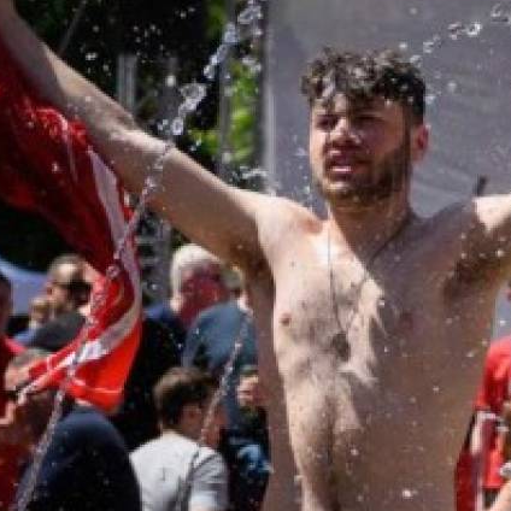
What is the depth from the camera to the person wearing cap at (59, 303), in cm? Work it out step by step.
Edge pixels: (71, 255), (50, 352)
Actual span across the view ≈ 38.4 cm
Span in pixels = √((71 - 50)² + (352 - 255)²) = 99 px
Focal length ≈ 2210 px
Distance = focal length · actual span / span in pixels = 2210 · 38.4 / 99 = 857.2 cm
